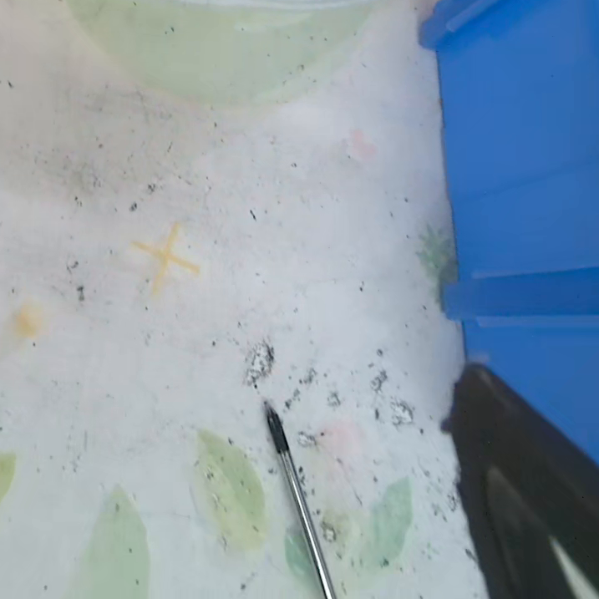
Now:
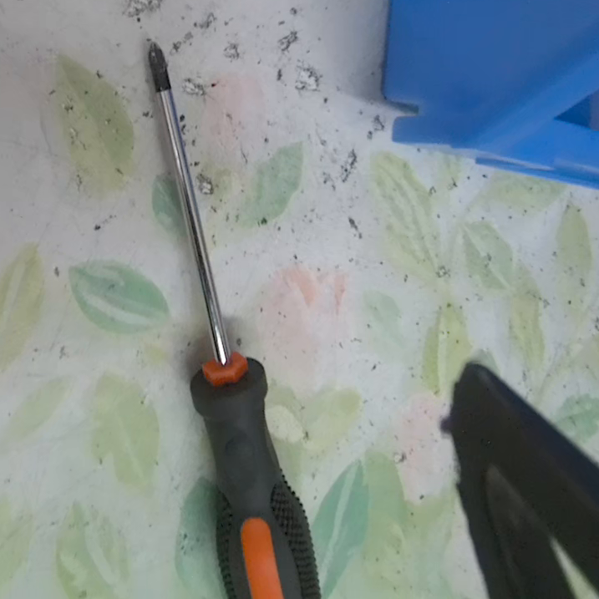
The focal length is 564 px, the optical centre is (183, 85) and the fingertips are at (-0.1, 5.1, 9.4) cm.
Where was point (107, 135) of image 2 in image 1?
[242, 496]
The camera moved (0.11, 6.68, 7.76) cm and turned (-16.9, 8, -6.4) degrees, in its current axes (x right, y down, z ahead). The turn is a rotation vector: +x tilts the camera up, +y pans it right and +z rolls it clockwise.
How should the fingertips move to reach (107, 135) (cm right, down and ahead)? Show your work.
Same point in image 1: (242, 496)
Lens distortion: small, but non-square pixels can throw off triangulation
Depth: about 18.5 cm
Right of the camera = (x - centre x) * depth / focal length = (107 - 183) * 18.5 / 564 = -2.5 cm
Down from the camera = (y - centre y) * depth / focal length = (135 - 85) * 18.5 / 564 = 1.6 cm
From the fingertips = (right, down, depth) - fingertips = (-2.5, 1.6, 18.5) - (-0.1, 5.1, 9.4) = (-2.4, -3.5, 9.1) cm
Would closing now pinch that exact spot? no
